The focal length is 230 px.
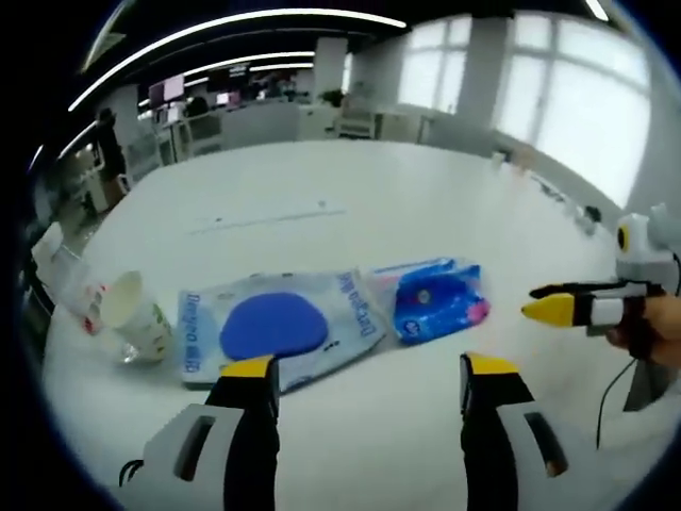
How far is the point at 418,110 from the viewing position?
287.9 cm

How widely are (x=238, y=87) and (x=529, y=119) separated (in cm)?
345.0

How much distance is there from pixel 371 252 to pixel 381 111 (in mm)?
3056

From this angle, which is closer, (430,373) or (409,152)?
(430,373)

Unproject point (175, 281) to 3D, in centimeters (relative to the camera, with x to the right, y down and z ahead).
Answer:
(-26.4, 2.7, 23.6)

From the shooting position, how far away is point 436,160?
784 mm

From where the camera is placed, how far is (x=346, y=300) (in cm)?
24.3

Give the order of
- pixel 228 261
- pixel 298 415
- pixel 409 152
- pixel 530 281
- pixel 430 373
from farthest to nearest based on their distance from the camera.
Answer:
1. pixel 409 152
2. pixel 530 281
3. pixel 228 261
4. pixel 430 373
5. pixel 298 415

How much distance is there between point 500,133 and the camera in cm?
178.9

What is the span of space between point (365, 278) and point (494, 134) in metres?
2.566

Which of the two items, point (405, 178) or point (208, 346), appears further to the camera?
point (405, 178)

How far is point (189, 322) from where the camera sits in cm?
17.7

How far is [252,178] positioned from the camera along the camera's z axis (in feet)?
1.624

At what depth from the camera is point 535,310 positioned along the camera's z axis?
0.487ft

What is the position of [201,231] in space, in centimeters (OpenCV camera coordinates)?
(-28.3, -5.4, 32.2)

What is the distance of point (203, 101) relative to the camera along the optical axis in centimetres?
190.3

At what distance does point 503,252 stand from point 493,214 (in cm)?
16.6

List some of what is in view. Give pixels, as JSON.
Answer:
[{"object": "paper cup", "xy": [136, 312]}]
